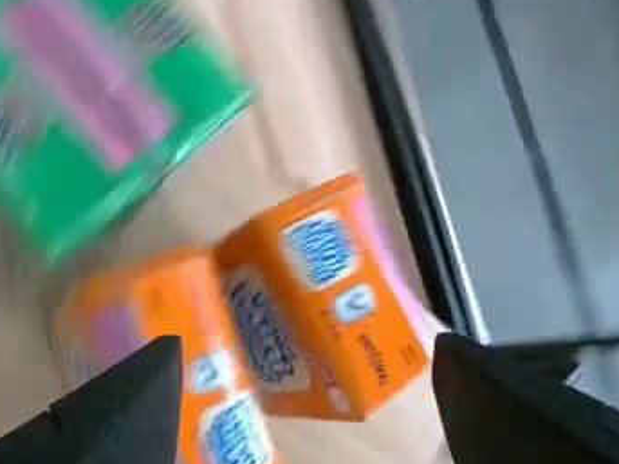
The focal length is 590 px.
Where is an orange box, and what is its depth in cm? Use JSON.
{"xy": [314, 289], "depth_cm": 18.1}
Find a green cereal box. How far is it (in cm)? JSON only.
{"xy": [58, 87], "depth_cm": 15.9}
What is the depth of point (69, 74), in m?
0.162
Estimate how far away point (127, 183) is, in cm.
16.4
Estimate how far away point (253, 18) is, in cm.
39.9
